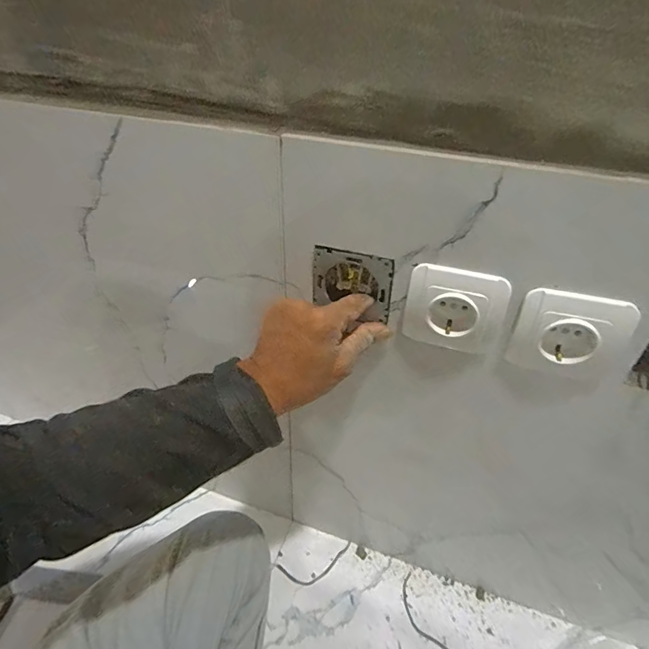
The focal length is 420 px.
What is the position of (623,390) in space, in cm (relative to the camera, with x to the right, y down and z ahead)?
(25.1, 5.5, 35.3)

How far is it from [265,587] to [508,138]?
1.796 feet

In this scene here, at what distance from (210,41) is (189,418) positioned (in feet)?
0.94

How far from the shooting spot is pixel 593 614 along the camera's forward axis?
559mm

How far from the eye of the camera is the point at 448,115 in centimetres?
29.4

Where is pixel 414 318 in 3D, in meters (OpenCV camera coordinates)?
(0.079, -0.006, 0.369)

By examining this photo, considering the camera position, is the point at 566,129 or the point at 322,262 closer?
the point at 566,129

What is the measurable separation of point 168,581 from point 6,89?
537mm

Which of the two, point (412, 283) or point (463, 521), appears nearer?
point (412, 283)

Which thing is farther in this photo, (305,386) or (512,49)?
(305,386)

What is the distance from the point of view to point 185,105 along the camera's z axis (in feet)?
1.16

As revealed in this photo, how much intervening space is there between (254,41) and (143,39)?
9.5cm

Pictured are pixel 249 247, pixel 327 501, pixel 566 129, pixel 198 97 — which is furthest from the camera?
pixel 327 501

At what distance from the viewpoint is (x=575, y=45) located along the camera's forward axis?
0.832 feet

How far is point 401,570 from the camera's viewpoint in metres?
0.64

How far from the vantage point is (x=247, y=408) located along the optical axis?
341 millimetres

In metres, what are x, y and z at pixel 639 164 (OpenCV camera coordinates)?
(0.203, -0.103, 0.271)

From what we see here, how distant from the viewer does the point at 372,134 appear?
315mm

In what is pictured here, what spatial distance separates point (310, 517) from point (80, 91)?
2.074 ft

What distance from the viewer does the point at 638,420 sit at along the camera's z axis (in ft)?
1.20

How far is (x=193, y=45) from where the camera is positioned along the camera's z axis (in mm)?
318

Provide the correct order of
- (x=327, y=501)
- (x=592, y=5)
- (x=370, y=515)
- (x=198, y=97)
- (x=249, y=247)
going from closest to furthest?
(x=592, y=5) < (x=198, y=97) < (x=249, y=247) < (x=370, y=515) < (x=327, y=501)

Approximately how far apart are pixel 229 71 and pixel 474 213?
21.6 cm
